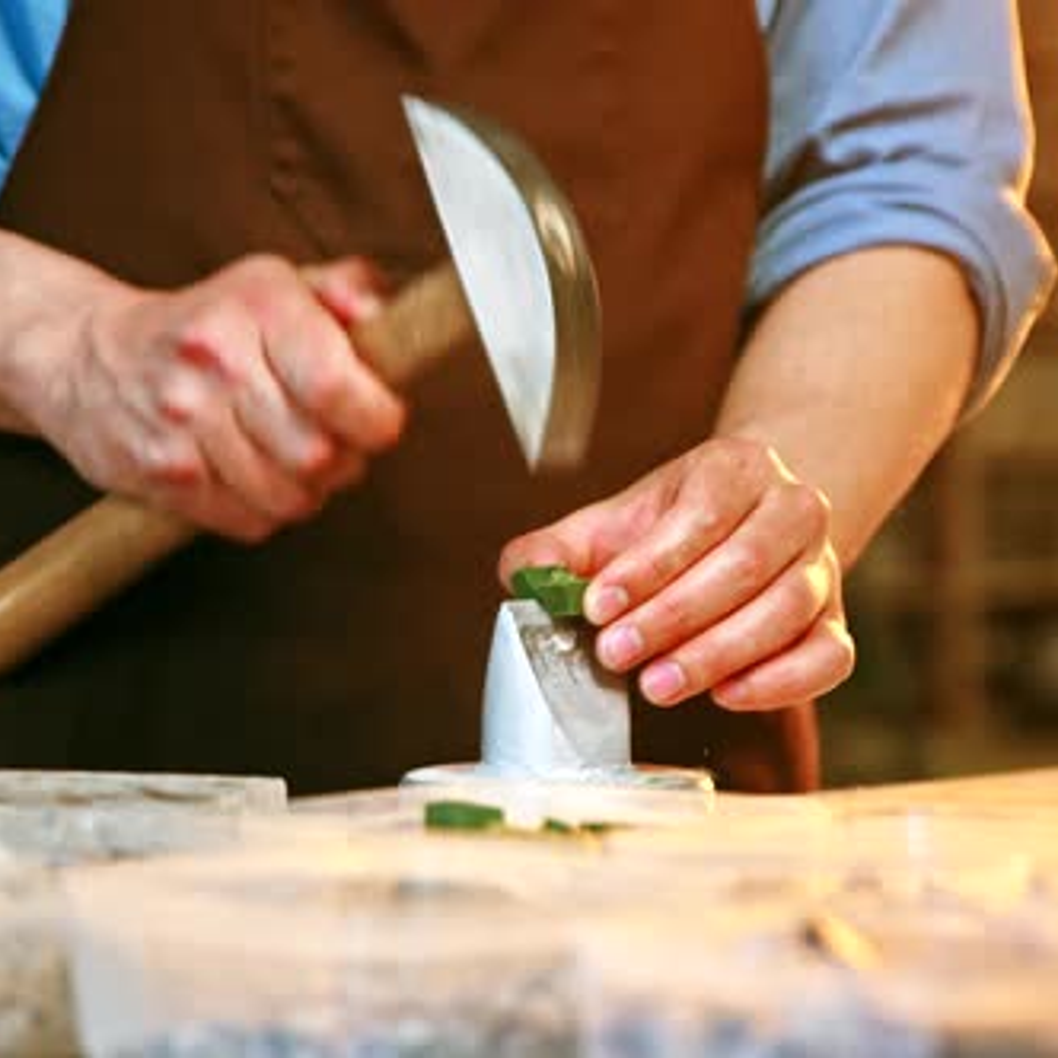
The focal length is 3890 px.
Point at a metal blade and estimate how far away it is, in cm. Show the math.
Pixel: (517, 275)
Edges: (460, 113), (581, 457)
Size in pixels = sqrt((581 - 460)^2 + (457 - 113)^2) = 365 px
Real size ≈ 12.6 cm
Depth = focal length * real size / size in pixels = 3890 * 12.6 / 365 = 134.3 cm
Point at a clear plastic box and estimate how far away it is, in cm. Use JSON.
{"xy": [84, 811], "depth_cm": 115.0}
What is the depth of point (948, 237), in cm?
170.8
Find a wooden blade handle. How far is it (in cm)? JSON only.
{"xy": [164, 533], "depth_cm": 150.5}
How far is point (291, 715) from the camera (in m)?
1.585
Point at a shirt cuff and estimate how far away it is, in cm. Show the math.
Pixel: (932, 227)
Edges: (769, 211), (1050, 288)
Size in pixels = sqrt((1050 - 769)^2 + (288 - 211)^2) = 291 px
Real size ≈ 12.9 cm
Depth = focal length * real size / size in pixels = 3890 * 12.9 / 291 = 172.4 cm
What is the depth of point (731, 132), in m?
1.703
